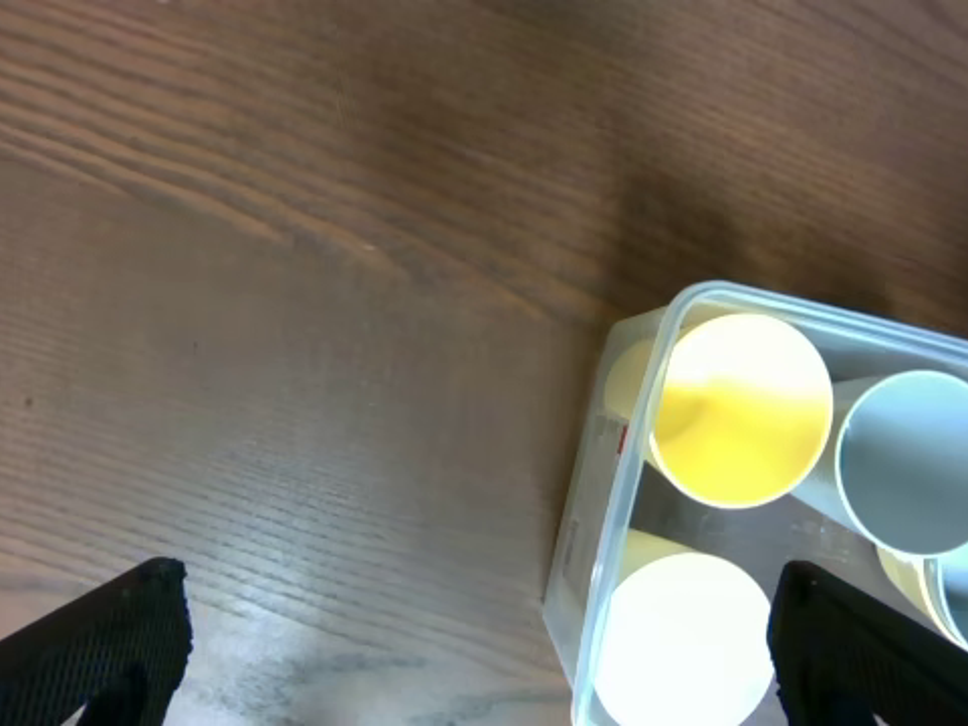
range to the container @ (x=777, y=533) - 35.3 cm
left/right shift for the yellow cup @ (x=745, y=404) - right: 12.7 cm
forward TCP travel left to the yellow cup @ (x=745, y=404) - 19.3 cm
tool tip to the pale grey cup @ (x=906, y=480) - 28.5 cm
